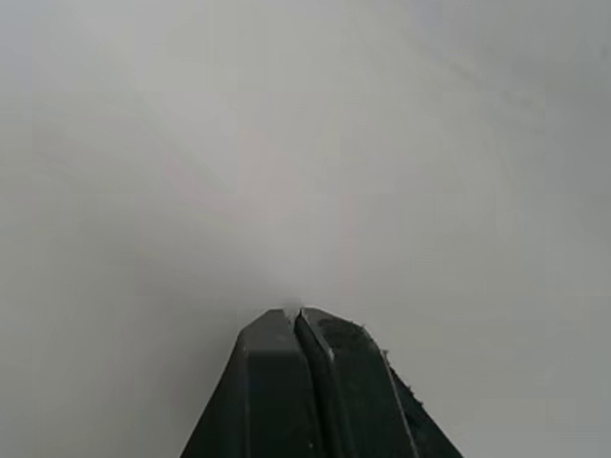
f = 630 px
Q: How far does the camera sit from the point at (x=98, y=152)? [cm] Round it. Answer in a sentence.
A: Looking through the camera, the point at (x=98, y=152) is about 10 centimeters away.
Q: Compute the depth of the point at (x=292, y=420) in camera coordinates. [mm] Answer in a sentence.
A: The point at (x=292, y=420) sits 65 millimeters from the camera.
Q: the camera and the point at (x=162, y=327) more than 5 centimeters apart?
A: Yes.
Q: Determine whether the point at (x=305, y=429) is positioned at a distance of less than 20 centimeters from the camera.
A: Yes.
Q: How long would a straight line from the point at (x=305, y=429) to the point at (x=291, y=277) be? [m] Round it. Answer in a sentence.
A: Measured point to point, the point at (x=305, y=429) and the point at (x=291, y=277) are 0.04 meters apart.
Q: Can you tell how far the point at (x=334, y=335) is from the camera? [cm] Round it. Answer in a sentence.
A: In camera coordinates, the point at (x=334, y=335) has a depth of 8 centimeters.
